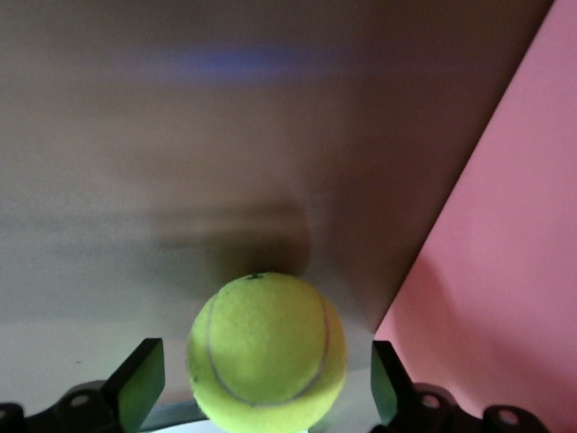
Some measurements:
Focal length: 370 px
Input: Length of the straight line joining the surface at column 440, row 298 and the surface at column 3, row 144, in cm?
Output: about 15.7 cm
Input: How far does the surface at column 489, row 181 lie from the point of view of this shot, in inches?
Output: about 4.7 in
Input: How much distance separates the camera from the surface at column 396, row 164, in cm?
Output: about 12.3 cm
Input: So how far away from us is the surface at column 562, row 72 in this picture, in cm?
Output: about 9.0 cm
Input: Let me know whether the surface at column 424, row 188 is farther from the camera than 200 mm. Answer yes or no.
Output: no
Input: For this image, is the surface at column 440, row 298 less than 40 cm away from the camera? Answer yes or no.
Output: yes
